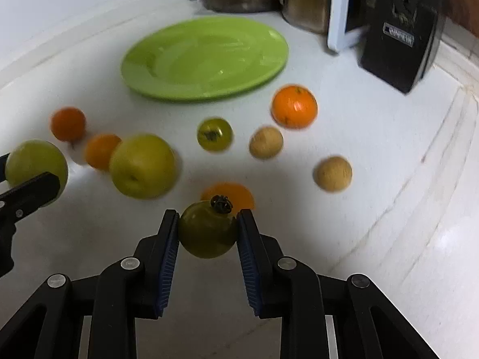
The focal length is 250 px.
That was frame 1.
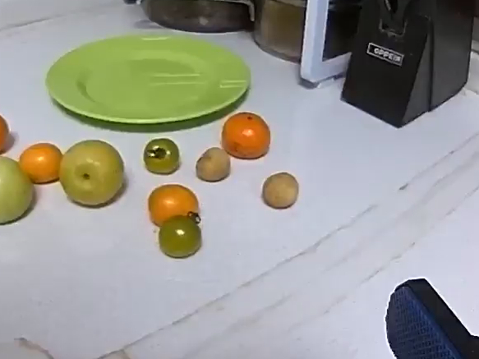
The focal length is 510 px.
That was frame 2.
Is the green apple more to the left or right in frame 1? left
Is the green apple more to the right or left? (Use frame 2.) left
